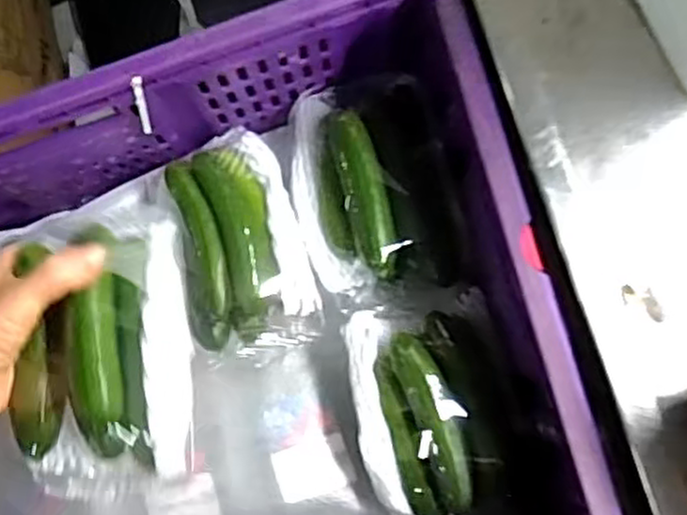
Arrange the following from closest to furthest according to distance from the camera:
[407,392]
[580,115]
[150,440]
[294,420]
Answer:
1. [150,440]
2. [580,115]
3. [407,392]
4. [294,420]

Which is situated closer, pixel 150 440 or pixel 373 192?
pixel 150 440

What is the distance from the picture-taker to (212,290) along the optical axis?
55.2 centimetres

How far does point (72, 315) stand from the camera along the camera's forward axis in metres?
0.408

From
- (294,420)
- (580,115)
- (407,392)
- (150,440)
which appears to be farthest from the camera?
(294,420)

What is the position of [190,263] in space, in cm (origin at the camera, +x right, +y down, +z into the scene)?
(-12.0, 0.5, 55.7)

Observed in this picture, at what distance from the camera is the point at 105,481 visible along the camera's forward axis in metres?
0.433

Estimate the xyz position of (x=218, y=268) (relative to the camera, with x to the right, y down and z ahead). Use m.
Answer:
(-0.097, 0.009, 0.550)

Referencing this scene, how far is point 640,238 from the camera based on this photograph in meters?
0.455

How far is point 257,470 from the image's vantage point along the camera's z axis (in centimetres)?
58.3

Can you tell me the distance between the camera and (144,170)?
2.074ft

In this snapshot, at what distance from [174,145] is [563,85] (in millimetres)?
304

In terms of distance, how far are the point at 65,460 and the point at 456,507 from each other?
0.269 m

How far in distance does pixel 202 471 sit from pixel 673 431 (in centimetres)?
34.8

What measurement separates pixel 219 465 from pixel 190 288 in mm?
154

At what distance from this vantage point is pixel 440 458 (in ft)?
1.682

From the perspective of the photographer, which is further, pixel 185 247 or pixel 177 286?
pixel 185 247

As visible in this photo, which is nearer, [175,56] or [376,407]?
[175,56]

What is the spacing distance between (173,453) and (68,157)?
0.932ft

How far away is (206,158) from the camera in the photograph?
22.31 inches

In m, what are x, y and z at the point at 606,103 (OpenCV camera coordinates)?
(0.149, -0.087, 0.465)

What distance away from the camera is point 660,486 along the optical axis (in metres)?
0.418

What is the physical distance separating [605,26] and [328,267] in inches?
9.43
